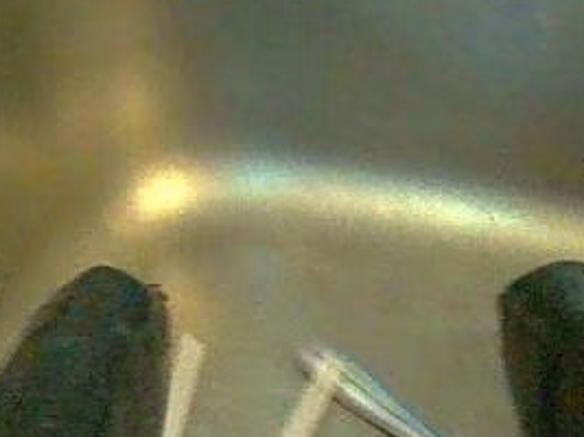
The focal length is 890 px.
Given 170 millimetres, is the surface at x=200, y=265 nearer the camera than that? (yes/no) no
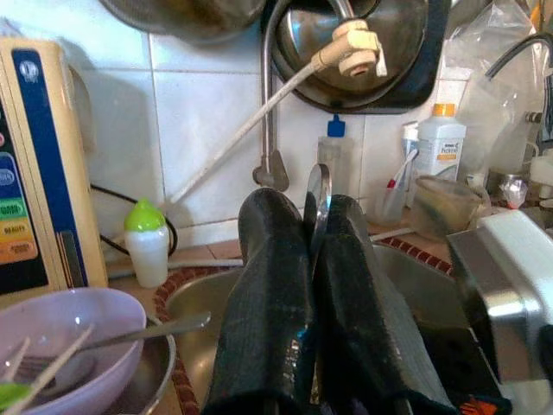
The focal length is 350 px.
Given 300 millimetres, is the surface at x=467, y=114 nearer the camera than that? (yes/no) no
